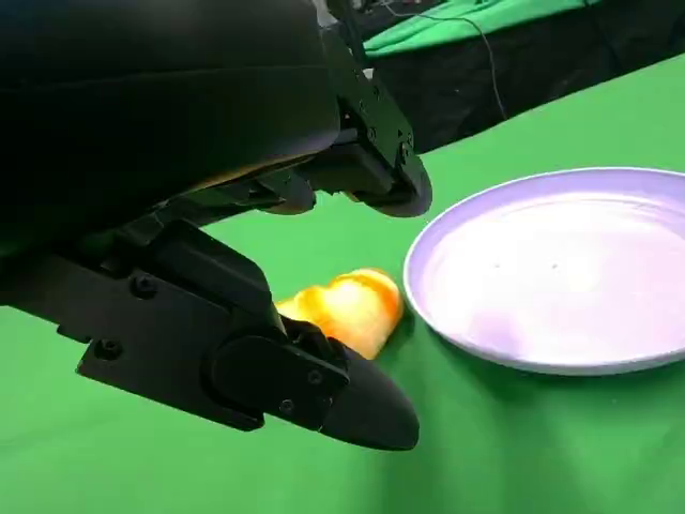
- I'd like the distance from the camera to the spot at column 81, row 452.
- 0.282 m
- I'd like the distance from the camera to the spot at column 524, row 122.
- 0.501 m
- I'd like the distance from the camera to the spot at column 498, row 120.
- 0.821 m
- I'd like the distance from the camera to the spot at column 424, row 314.
- 0.244 m
- I'd like the distance from the camera to the spot at column 282, row 479.
- 0.213 m
- I'd like the distance from the camera to the spot at column 377, row 451.
- 0.207 m
- I'm wondering how far the spot at column 412, row 108 is from the spot at column 524, row 122.
- 0.349 m
- Estimate how far from the lens the spot at column 412, row 108 is.
- 0.814 m
